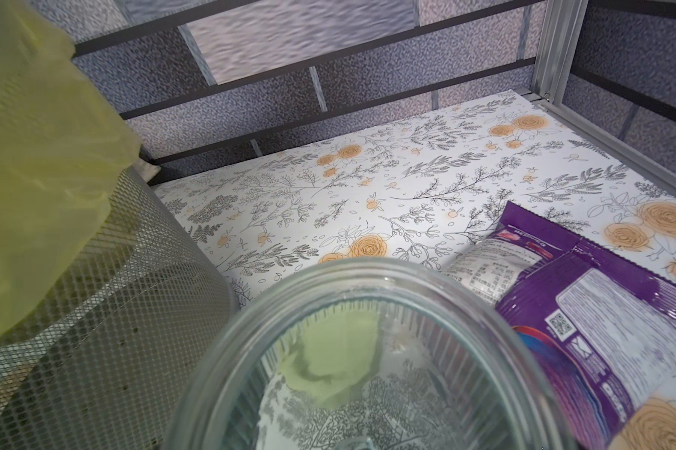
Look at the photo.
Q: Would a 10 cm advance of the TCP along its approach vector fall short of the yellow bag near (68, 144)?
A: nope
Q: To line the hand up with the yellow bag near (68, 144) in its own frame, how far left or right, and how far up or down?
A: 0.13 m left and 0.07 m up
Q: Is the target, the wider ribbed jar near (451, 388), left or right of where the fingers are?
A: right
